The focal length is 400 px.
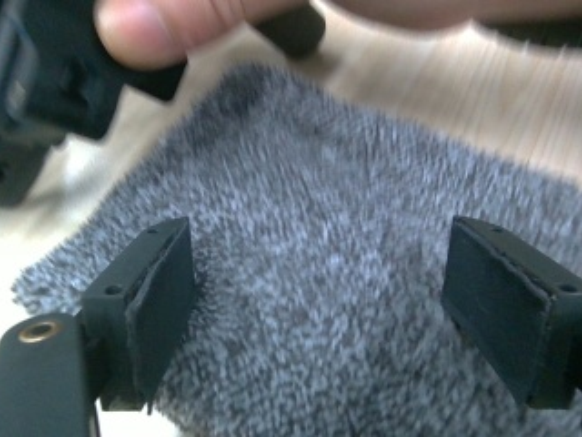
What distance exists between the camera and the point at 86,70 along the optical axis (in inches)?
3.59

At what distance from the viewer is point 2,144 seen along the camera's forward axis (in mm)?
107

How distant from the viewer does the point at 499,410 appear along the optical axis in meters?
0.08

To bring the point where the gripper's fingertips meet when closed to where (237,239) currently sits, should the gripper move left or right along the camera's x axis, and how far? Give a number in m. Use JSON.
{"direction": "left", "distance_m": 0.022}

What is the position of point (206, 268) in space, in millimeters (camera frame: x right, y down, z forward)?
(-22, 13, 100)

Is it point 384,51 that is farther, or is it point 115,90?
point 384,51

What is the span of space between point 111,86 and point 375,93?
0.12m

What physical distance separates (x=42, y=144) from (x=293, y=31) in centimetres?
11.2

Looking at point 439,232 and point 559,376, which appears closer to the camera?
point 559,376

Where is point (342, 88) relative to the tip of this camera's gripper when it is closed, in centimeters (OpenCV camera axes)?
(1.6, -6.5, 6.6)

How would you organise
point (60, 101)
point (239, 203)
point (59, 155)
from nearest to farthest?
point (60, 101) < point (239, 203) < point (59, 155)

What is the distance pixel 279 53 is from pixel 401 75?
5.9cm

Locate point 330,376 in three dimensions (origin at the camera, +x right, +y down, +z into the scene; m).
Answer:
(0.008, 0.034, 0.086)

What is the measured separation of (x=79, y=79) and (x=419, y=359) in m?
0.10

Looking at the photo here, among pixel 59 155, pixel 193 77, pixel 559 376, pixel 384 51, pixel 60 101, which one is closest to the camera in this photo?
pixel 559 376

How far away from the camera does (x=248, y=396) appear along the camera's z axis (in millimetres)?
83

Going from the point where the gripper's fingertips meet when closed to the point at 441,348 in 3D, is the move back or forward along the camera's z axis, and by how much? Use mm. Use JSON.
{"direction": "back", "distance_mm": 24}

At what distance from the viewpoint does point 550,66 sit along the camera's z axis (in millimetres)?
200

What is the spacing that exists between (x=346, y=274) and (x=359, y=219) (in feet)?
0.06

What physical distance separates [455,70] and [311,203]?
0.13 metres

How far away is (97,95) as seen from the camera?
93 mm

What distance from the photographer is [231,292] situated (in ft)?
0.31

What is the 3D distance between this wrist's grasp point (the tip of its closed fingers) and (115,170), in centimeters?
8.4

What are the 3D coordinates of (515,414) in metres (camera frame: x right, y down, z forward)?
(0.047, 0.041, 0.083)

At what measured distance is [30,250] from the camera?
127 mm

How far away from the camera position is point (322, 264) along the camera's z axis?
10.0cm

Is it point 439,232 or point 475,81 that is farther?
point 475,81
